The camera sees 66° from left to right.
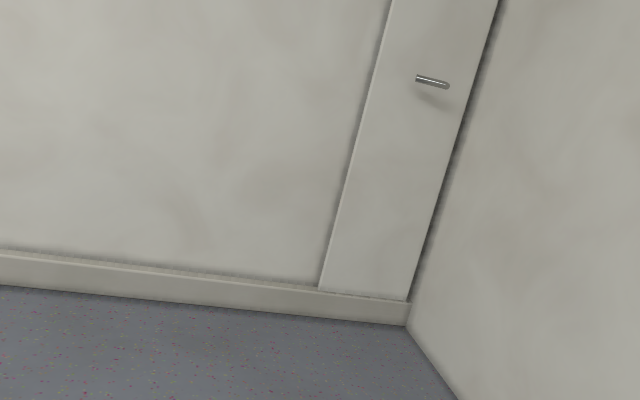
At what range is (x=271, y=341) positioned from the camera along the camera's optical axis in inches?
72.45

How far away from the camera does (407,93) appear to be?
192.5 centimetres

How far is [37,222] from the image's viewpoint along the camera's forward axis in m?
1.787

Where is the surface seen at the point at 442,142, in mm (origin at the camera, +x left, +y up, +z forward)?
(-500, 235, 2020)

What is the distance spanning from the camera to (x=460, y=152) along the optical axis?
2025 mm

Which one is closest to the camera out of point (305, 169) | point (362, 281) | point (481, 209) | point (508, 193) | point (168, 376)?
point (168, 376)

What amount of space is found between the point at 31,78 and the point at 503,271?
1.700 metres

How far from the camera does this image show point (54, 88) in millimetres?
1675

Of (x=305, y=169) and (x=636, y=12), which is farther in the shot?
(x=305, y=169)

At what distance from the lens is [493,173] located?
1.791 metres

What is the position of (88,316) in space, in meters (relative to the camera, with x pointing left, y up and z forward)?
(0.801, -0.403, 1.713)

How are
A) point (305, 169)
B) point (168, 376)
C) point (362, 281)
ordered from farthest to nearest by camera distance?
point (362, 281) → point (305, 169) → point (168, 376)

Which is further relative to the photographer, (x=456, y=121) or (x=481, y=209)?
(x=456, y=121)

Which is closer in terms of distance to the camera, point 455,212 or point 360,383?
point 360,383

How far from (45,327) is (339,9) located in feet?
4.858

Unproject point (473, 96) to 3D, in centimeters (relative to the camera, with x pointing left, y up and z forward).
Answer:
(-62.1, 41.9, 200.2)

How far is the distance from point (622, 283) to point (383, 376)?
34.82 inches

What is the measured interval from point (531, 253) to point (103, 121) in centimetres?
149.9

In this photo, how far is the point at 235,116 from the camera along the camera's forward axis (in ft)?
6.035

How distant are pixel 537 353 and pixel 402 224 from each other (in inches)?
30.79

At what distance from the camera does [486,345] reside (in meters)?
1.670

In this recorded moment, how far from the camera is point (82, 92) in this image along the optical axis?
169.8cm

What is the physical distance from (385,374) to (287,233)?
2.163 ft
